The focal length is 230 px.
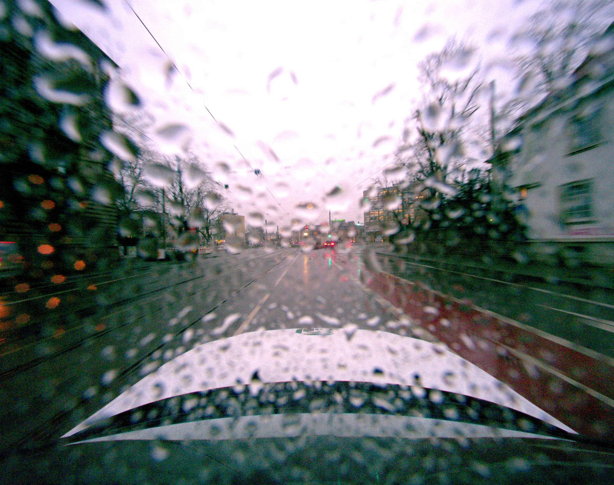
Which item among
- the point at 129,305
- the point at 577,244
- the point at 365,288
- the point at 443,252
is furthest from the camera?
the point at 443,252

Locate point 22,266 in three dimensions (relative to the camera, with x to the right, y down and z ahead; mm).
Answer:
(-13207, 1146, 10517)

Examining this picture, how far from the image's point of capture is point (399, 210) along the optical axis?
22.3m

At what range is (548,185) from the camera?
12025 mm

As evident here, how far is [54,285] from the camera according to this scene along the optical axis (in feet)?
38.8

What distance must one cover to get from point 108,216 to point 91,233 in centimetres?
255

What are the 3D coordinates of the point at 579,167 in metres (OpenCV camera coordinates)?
(12.41, -3.36, 10.64)

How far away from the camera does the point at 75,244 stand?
18.5 metres

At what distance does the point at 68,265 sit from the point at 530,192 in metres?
26.0

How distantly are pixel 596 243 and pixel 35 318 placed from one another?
19.2m

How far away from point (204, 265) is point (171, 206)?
62.5 ft

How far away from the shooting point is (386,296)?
20.7 feet

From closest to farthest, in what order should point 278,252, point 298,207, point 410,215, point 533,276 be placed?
point 533,276 < point 410,215 < point 278,252 < point 298,207

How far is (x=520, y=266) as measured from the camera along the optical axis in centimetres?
1107

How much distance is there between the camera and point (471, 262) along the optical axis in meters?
13.8

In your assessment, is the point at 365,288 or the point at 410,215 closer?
the point at 365,288

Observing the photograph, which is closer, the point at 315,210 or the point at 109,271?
the point at 109,271

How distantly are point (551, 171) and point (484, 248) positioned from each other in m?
5.44

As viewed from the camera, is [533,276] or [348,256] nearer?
[533,276]

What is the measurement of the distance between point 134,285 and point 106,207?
59.5 ft

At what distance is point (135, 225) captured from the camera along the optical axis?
2861 centimetres

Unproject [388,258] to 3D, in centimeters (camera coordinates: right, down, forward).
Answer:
(762, 168, 2279)

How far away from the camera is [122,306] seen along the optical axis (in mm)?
5745
